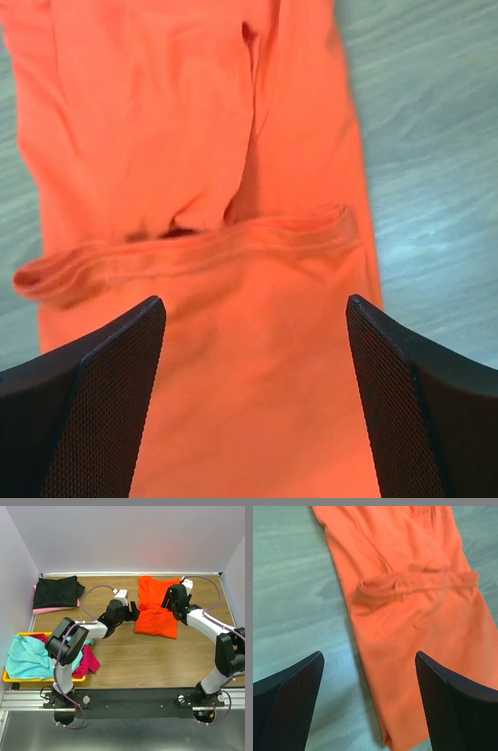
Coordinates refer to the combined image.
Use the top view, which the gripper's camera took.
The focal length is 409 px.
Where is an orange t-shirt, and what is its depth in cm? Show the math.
Location: (204, 260)
Edges: (31, 261), (371, 232)
Size in pixels = sqrt((371 - 31)^2 + (261 - 232)^2) = 341 px
Actual size ≈ 20.6 cm
Distance = focal length * actual size / size in pixels = 409 * 20.6 / 341 = 24.7 cm
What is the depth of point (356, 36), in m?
0.265
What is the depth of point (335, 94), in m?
0.252
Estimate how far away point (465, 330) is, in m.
0.240
